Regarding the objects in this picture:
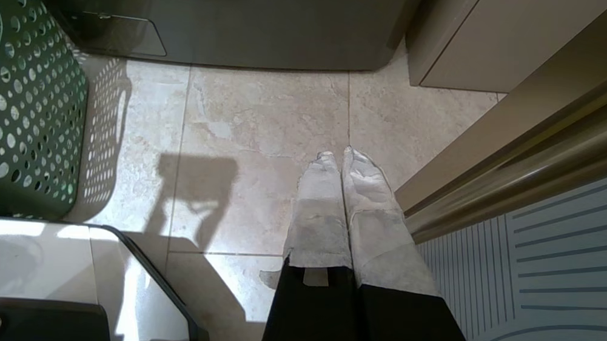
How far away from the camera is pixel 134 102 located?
0.799 meters

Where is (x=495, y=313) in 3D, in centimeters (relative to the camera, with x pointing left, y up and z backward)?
(-16.2, -12.0, -32.0)

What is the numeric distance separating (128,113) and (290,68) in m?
0.343

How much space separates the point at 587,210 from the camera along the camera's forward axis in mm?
234

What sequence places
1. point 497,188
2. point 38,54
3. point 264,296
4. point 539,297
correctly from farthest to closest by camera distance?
point 264,296, point 38,54, point 539,297, point 497,188

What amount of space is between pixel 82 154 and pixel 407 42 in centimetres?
71.8

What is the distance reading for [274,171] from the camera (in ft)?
2.558

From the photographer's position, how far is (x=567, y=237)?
24.8cm

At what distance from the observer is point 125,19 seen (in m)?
0.692

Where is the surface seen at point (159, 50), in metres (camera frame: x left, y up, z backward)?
(0.285, 0.238, -0.773)

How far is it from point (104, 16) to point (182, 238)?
42.2 cm

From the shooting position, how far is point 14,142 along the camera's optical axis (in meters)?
0.522

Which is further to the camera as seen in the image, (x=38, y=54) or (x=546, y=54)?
(x=546, y=54)

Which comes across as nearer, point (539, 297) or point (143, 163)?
point (539, 297)

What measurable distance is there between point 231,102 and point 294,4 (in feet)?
0.844

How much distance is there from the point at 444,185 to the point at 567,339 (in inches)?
7.39

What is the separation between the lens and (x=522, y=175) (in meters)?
0.180

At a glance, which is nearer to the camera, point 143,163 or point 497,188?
point 497,188

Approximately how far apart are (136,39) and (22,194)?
354mm

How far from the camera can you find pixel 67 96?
26.98 inches

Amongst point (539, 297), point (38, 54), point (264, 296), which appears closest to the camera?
point (539, 297)

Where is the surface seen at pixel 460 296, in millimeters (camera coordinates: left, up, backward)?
(-157, -126, -383)

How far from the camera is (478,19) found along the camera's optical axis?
0.632 meters
